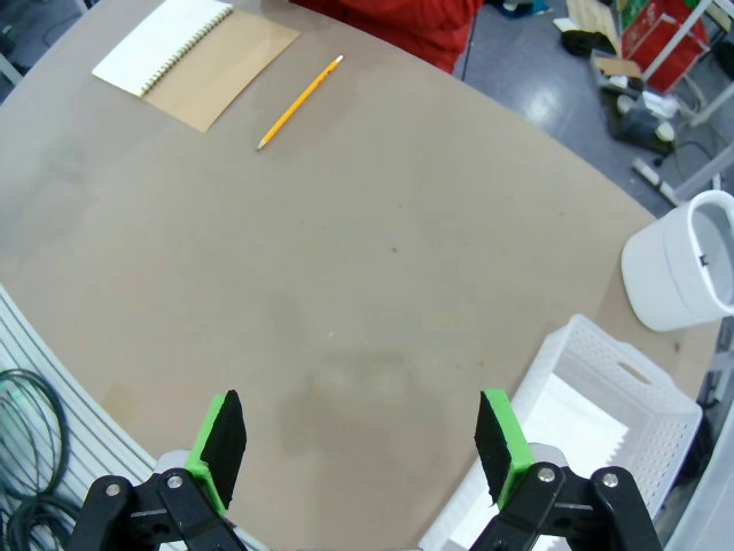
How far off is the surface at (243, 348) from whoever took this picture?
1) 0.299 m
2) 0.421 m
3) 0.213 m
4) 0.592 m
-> 2)
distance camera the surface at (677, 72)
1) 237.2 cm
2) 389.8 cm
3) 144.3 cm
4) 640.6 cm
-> 3)
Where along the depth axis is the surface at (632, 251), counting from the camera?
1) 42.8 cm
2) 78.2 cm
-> 1)
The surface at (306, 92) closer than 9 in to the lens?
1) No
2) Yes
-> 1)
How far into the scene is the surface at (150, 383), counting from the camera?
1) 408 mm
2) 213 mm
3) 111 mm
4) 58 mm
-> 1)
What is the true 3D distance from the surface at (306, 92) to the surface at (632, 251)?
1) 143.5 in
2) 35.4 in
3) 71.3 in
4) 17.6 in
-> 4)
